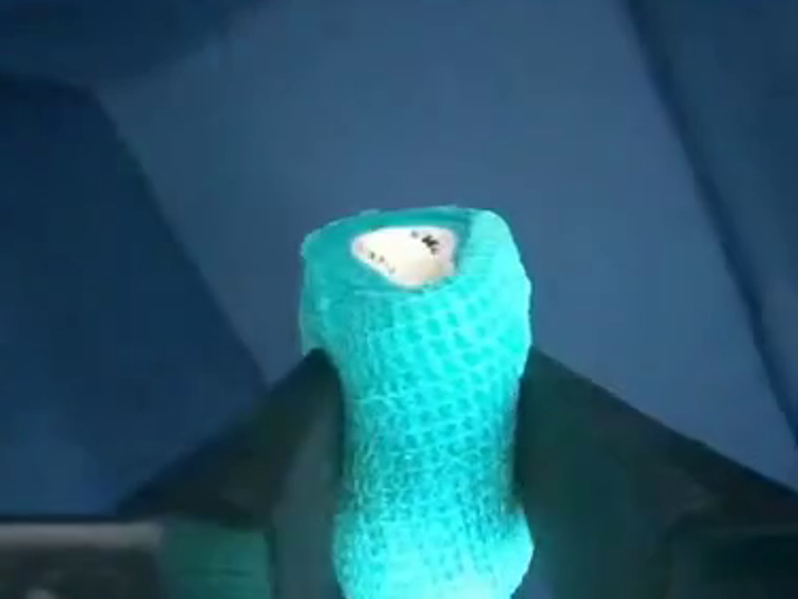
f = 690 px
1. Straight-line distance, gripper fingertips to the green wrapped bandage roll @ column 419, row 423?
0.7 in
